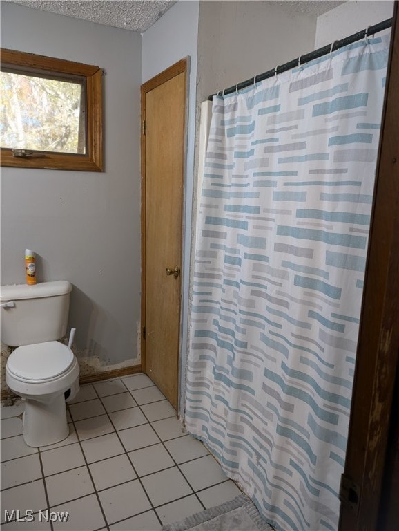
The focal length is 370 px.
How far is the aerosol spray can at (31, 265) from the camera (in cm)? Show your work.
Opposite edges: (29, 249), (31, 285)
Real size ≈ 21.4 cm
Size in the image = √((31 − 29)² + (285 − 249)²) = 36 px
Distance = focal length × real size ÷ size in the image = 370 × 21.4 ÷ 36 = 219.9 cm
